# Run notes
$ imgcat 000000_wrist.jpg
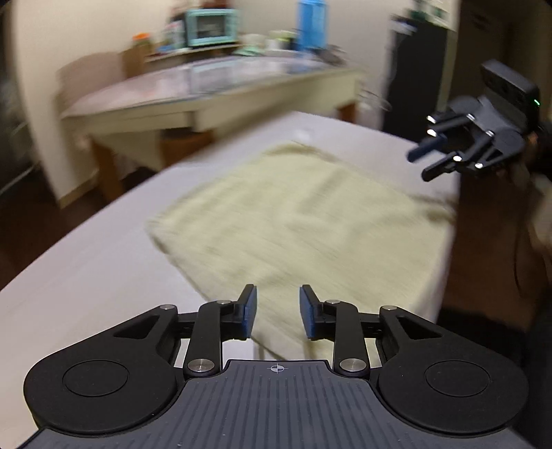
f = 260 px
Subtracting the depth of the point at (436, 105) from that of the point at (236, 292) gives -28.8 inches.
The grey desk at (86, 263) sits 9.0 inches from the camera.
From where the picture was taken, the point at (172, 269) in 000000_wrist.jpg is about 9.0 inches away.
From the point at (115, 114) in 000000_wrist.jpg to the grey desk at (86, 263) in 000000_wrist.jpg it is 12.3 inches.
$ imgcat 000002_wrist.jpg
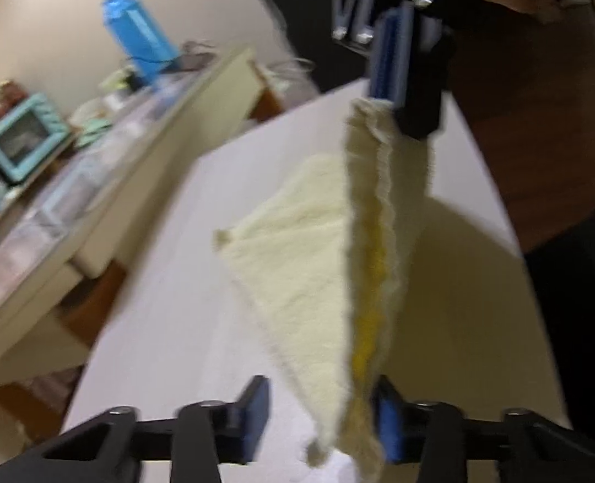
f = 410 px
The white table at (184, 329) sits 12.4 inches from the camera.
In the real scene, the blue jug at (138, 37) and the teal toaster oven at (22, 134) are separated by 38.8 inches, point to point.
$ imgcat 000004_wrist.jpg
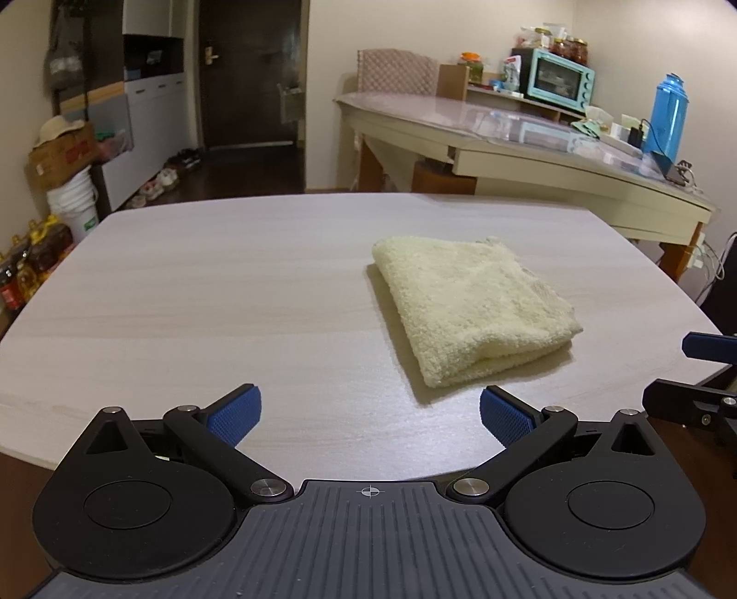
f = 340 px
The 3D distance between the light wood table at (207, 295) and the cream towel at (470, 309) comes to 8.2 inches.
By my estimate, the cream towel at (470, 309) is 9.4 inches from the camera.
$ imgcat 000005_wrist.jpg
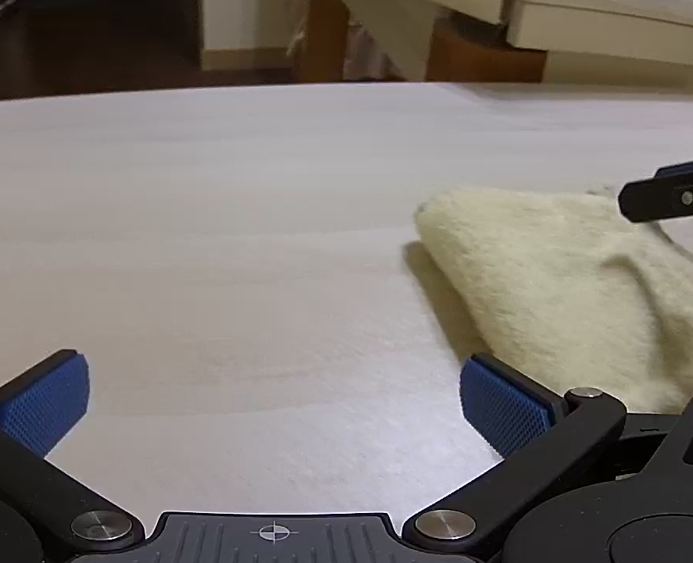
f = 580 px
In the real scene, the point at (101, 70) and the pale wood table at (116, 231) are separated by 75.6 inches, point to point.
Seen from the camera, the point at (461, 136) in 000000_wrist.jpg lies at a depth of 10.1 inches.
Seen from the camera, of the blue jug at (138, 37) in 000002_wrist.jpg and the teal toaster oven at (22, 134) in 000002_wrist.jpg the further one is the teal toaster oven.
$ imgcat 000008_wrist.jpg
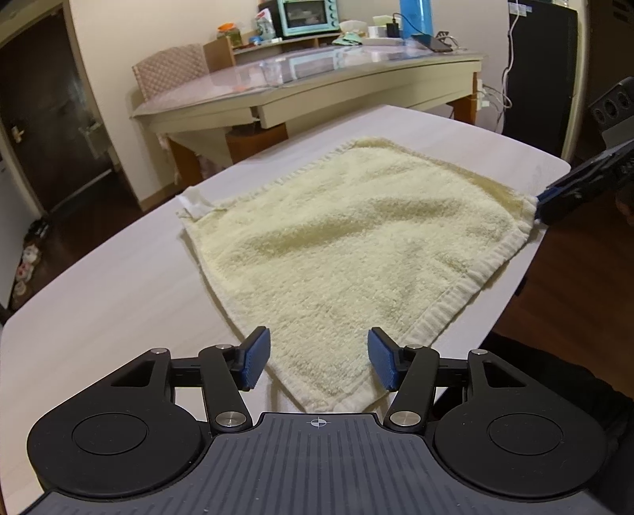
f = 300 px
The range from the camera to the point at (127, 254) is 11.6 inches.
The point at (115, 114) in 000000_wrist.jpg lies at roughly 15.2 inches from the camera.
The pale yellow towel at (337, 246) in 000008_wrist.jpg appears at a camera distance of 9.7 inches.
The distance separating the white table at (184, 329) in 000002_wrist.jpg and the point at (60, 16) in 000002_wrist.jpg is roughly 71.3 inches.
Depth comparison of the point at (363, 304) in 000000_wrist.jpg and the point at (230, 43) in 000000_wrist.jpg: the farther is the point at (230, 43) in 000000_wrist.jpg.
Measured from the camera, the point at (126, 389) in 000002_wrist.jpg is 11.8 inches away.
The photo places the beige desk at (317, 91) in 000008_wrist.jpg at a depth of 17.8 inches.
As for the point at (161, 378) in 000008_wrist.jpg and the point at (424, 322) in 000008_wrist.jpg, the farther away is the point at (424, 322) in 000008_wrist.jpg.
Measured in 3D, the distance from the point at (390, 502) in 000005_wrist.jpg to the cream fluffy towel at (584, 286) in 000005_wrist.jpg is 5.0 inches.
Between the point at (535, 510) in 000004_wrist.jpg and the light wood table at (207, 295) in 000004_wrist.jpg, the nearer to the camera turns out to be the point at (535, 510) in 000004_wrist.jpg.
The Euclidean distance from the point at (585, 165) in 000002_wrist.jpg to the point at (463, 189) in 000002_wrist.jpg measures 47.6 inches.
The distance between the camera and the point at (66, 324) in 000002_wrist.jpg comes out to 17.5 inches.
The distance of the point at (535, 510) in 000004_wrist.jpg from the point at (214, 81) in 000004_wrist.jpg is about 142.2 inches.
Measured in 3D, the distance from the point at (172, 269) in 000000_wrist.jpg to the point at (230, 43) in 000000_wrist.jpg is 78.3 inches.
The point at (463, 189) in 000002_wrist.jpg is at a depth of 10.5 inches.
